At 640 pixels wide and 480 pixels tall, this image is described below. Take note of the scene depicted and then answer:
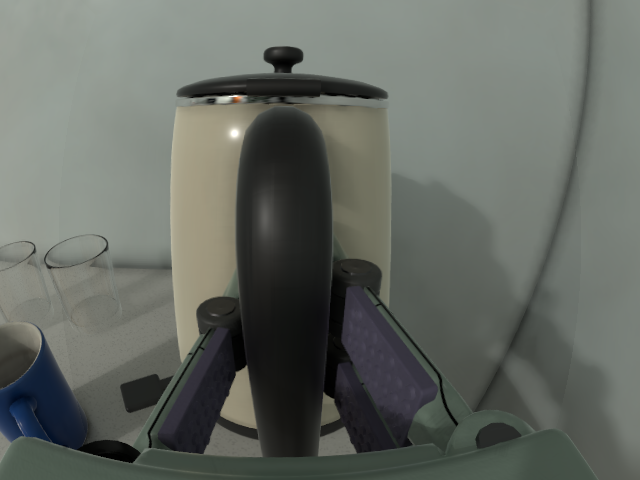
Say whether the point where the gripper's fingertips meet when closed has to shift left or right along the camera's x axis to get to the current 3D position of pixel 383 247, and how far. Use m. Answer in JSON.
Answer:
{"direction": "right", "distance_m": 0.047}

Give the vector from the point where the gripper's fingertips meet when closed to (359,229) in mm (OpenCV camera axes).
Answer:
(32, -21, 24)

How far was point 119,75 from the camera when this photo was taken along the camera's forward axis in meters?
0.329

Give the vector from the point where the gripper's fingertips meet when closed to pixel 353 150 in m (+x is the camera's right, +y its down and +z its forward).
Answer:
(0.028, -0.055, 0.011)

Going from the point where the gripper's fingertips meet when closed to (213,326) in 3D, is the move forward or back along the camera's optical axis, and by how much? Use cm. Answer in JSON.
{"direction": "back", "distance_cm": 4.4}

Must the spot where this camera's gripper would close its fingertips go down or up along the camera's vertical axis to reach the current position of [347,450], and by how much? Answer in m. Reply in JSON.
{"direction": "down", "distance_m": 0.148}

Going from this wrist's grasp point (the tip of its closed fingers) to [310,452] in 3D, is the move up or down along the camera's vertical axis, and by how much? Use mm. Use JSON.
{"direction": "down", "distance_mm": 56}

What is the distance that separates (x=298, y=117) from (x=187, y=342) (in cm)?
15.2

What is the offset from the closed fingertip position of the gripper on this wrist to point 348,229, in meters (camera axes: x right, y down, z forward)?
(0.026, -0.021, 0.020)

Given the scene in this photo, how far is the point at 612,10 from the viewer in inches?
10.94

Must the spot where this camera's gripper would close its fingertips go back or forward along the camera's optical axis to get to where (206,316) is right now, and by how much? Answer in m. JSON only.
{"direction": "back", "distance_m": 0.042}

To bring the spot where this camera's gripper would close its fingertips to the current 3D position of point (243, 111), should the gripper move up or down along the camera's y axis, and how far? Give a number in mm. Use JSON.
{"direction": "up", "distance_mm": 68}

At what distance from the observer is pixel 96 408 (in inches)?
8.81

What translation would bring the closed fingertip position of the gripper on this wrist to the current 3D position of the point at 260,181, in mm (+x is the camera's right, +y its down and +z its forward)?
(1, -29, -58)

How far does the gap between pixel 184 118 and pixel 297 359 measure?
0.393 ft

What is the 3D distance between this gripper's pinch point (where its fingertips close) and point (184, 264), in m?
0.063

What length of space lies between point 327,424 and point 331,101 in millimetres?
179

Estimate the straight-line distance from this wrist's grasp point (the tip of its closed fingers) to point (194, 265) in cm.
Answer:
5.4

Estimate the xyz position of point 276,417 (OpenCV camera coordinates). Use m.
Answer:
(-0.013, 0.052, 0.087)

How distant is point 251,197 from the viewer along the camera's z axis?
70mm
